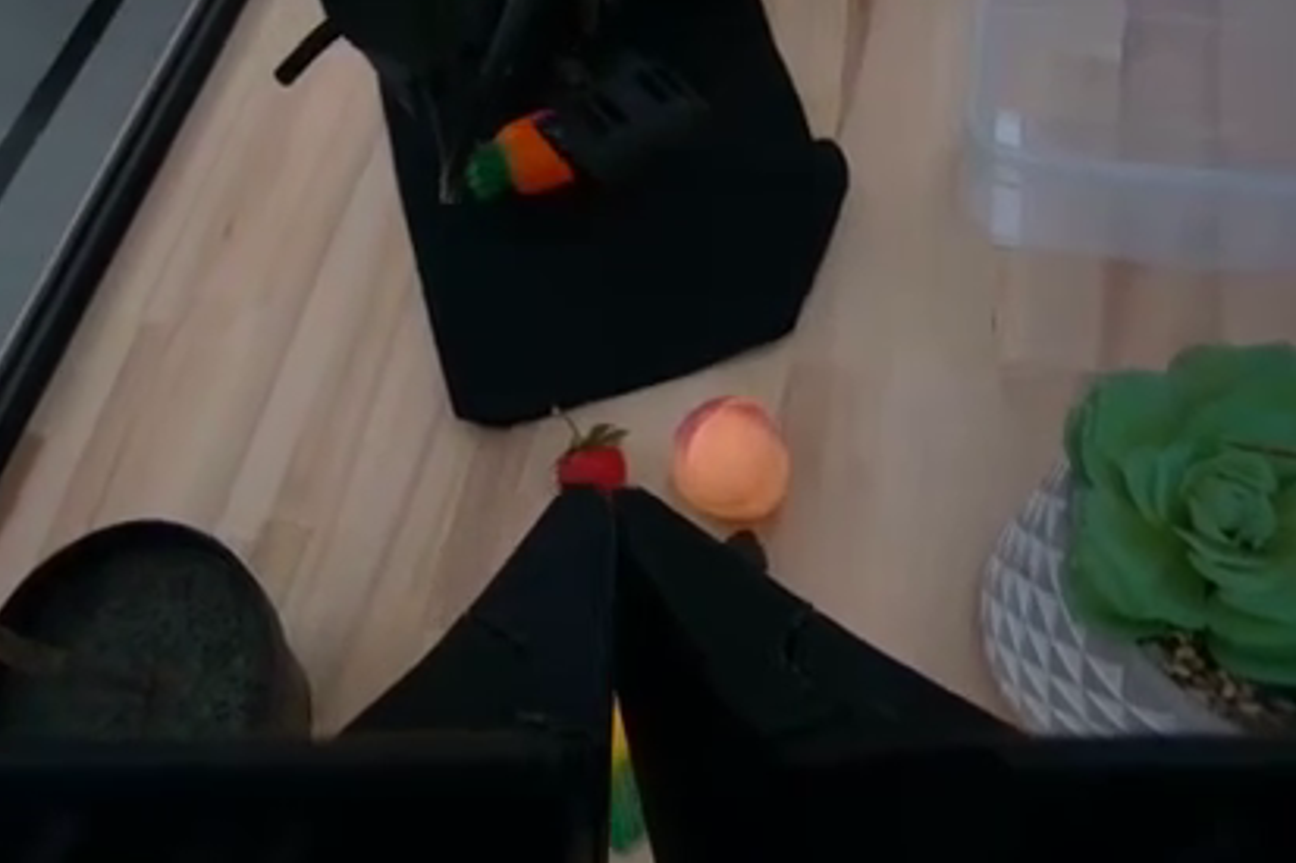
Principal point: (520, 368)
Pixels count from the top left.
What is the 3D position of the orange ball relative to the camera, given as x, y, z in inches with axes x right, y down, z forward?
(3.5, 1.4, 16.7)
